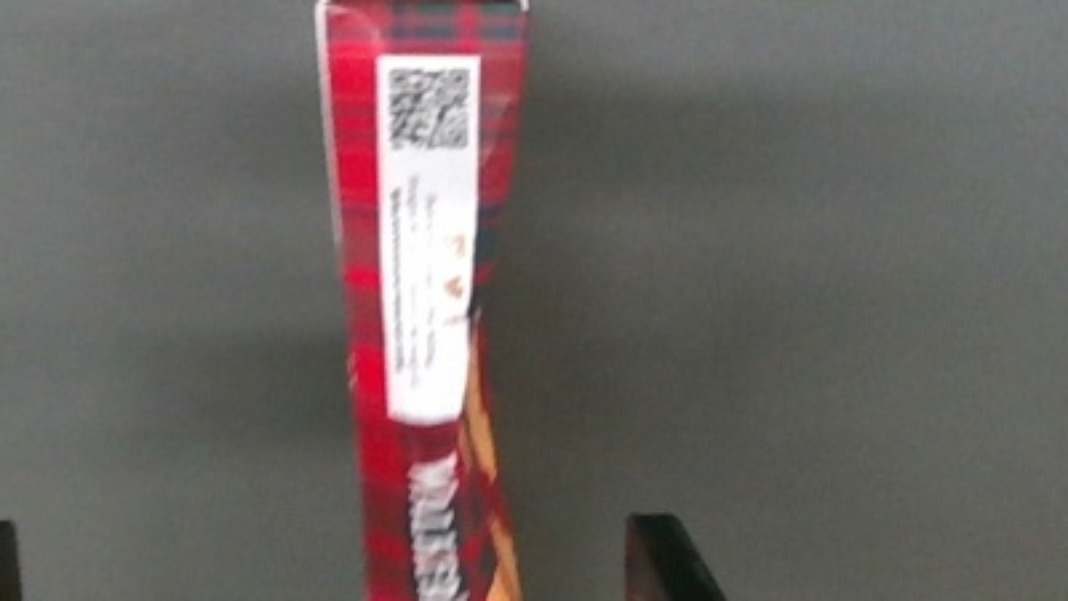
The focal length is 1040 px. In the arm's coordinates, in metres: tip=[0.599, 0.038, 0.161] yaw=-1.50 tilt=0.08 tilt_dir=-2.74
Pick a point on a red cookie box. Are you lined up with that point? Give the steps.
Red cookie box: pixel (436, 420)
Going straight down, the gripper lands at: (335, 245)
Gap right in the picture ≈ 0.023 m
Gap up in the picture ≈ -0.005 m
Picture right, in the arm's axes = (cos(yaw), sin(yaw)) = (cos(-1.50), sin(-1.50)) = (0.071, -0.997)
Picture up, in the arm's axes = (-sin(yaw), cos(yaw)) = (0.997, 0.071)
Move = gap right × picture right + gap up × picture up = 0.023 × (0.071, -0.997) + (-0.005) × (0.997, 0.071) = (-0.003, -0.023) m
Target = tip + move = (0.599, 0.038) + (-0.003, -0.023) = (0.596, 0.015) m
Length of the move = √((-0.003)² + (-0.023)²) = 0.023 m
Lined up (within 0.02 m)? 0.023 ≥ 0.02, so no
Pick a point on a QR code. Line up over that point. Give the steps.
QR code: pixel (428, 108)
Going straight down, the gripper lands at: (335, 245)
Gap right in the picture ≈ 0.021 m
Gap up in the picture ≈ 0.059 m
Picture right, in the arm's axes = (cos(yaw), sin(yaw)) = (cos(-1.50), sin(-1.50)) = (0.071, -0.997)
Picture up, in the arm's axes = (-sin(yaw), cos(yaw)) = (0.997, 0.071)
Move = gap right × picture right + gap up × picture up = 0.021 × (0.071, -0.997) + 0.059 × (0.997, 0.071) = (0.060, -0.017) m
Target = tip + move = (0.599, 0.038) + (0.060, -0.017) = (0.659, 0.021) m
Length of the move = √(0.060² + (-0.017)²) = 0.062 m
Lined up before moving (within 0.02 m)? 0.062 ≥ 0.02, so no
